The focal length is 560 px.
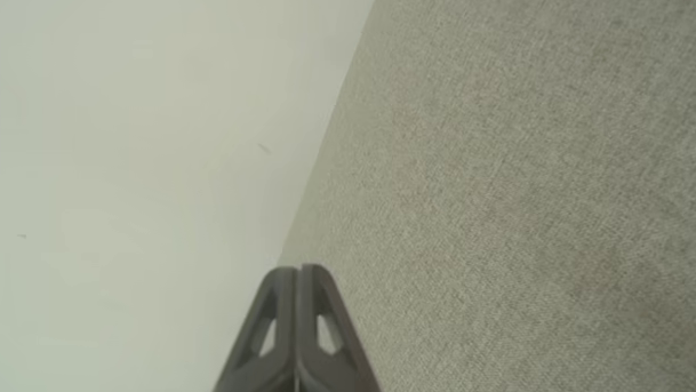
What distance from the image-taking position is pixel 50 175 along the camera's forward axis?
1.770 feet

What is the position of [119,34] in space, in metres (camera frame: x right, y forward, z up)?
(-0.203, 0.509, 0.141)

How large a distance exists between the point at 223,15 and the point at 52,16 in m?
0.145

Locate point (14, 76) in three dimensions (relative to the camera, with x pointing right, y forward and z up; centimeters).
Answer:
(-29.6, 49.9, 10.6)

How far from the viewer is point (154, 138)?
0.552m

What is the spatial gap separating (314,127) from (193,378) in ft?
1.151

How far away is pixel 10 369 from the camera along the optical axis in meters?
0.613

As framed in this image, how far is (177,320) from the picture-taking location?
0.642 meters

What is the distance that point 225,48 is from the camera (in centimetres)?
53.8

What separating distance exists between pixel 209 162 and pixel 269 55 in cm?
12.1

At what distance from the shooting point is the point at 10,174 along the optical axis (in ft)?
1.737

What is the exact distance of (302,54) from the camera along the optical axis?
1.832 feet

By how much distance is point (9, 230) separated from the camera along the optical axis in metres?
0.550

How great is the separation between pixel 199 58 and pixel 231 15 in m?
0.048

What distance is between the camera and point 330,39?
560 mm

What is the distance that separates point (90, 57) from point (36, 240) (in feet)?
0.649

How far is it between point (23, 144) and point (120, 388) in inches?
12.49

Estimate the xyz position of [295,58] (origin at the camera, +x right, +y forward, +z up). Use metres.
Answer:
(-0.052, 0.558, 0.129)
